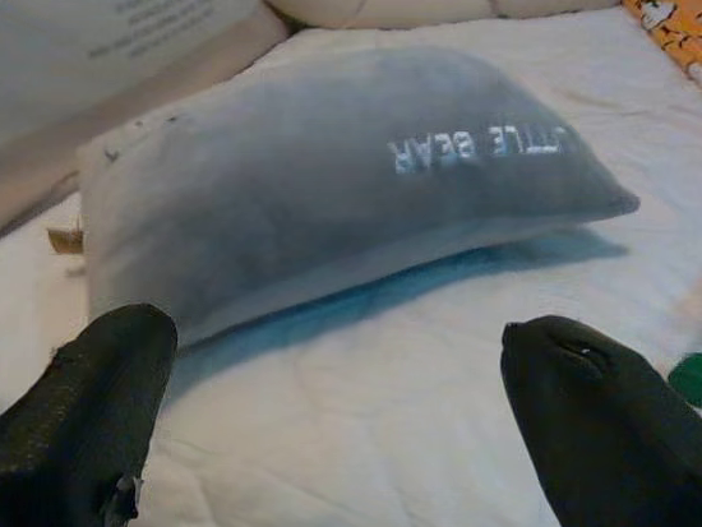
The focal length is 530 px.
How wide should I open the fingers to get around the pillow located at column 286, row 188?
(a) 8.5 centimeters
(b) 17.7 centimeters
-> b
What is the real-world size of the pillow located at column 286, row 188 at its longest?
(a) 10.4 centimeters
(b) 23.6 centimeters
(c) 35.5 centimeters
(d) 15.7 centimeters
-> c
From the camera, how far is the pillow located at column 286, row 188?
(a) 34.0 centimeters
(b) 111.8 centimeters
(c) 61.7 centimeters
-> a
